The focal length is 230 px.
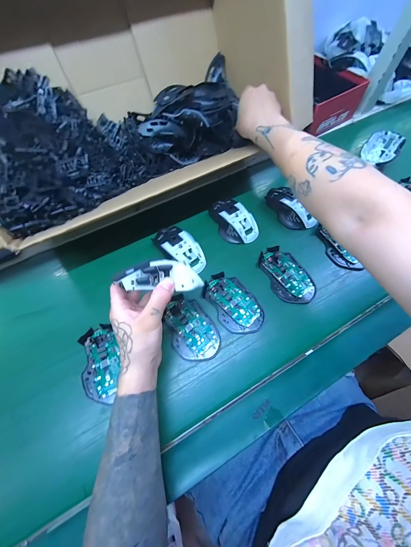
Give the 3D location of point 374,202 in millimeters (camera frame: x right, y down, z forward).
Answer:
(185, -78, 256)

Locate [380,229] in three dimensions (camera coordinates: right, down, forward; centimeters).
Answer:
(18.8, -4.7, 25.1)

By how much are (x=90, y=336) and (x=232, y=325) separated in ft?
0.739

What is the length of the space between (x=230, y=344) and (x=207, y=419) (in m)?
0.110

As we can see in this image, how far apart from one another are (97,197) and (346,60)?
28.56 inches

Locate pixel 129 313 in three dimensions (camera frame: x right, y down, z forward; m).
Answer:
(-0.093, 0.049, 0.287)

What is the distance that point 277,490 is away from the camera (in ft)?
1.215

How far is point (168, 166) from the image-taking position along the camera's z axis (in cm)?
49.3

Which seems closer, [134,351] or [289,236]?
[134,351]

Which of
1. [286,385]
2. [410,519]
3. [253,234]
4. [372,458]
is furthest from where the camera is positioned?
[253,234]

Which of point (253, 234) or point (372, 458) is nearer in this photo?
point (372, 458)

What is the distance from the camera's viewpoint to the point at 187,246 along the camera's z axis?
42.8cm

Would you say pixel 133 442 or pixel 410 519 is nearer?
pixel 410 519

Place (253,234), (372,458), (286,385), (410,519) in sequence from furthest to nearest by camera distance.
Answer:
1. (253,234)
2. (286,385)
3. (372,458)
4. (410,519)

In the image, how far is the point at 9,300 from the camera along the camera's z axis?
667mm

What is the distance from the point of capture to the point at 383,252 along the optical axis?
0.248m

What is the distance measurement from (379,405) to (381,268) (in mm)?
419

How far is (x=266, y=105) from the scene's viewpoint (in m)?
0.398

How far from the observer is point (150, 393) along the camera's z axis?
0.926 feet

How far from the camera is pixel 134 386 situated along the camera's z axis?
26.8 centimetres

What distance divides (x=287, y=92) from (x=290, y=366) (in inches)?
18.20

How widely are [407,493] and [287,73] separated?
0.553 metres

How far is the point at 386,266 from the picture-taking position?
245 mm
